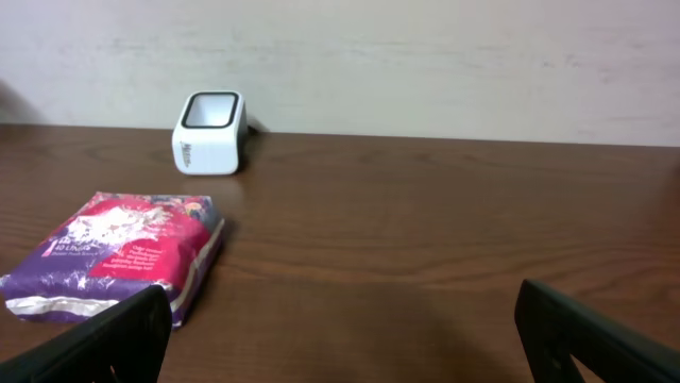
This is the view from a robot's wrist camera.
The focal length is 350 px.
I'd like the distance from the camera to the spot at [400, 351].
25.6 cm
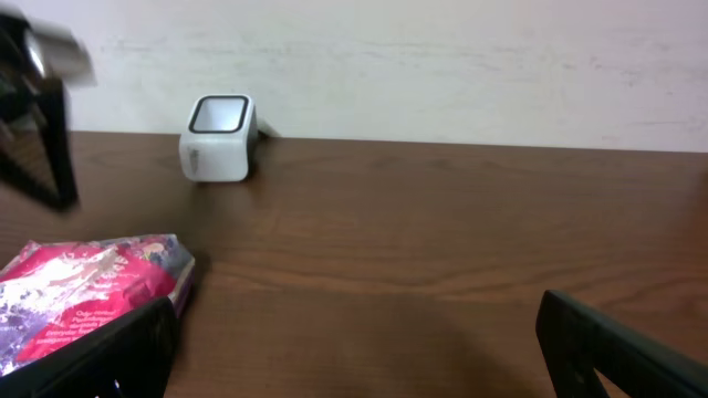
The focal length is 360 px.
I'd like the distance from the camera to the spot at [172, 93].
58.9 cm
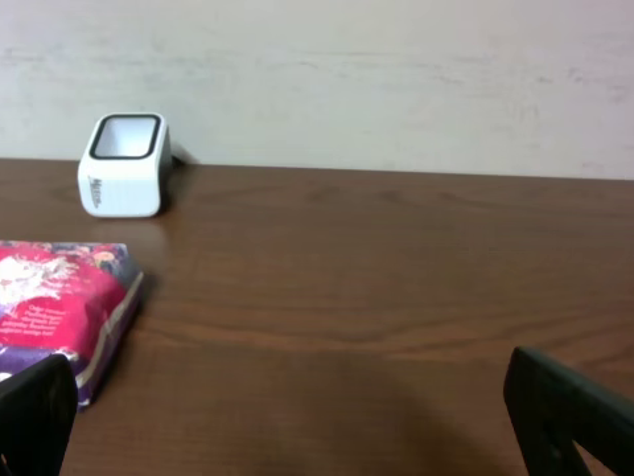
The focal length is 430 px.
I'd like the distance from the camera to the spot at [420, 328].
34.3 cm
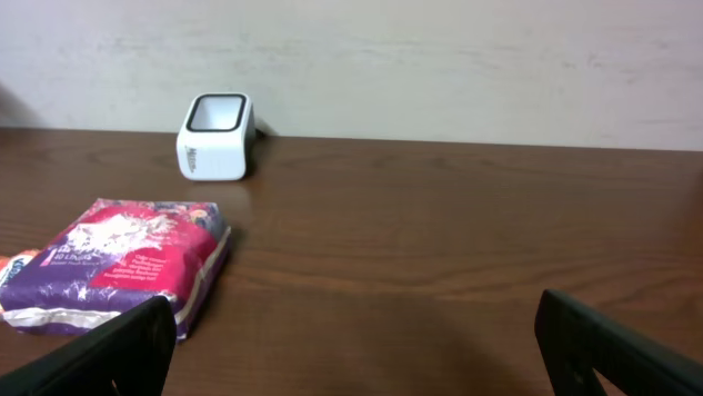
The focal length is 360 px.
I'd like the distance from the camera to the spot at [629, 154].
56.4 cm
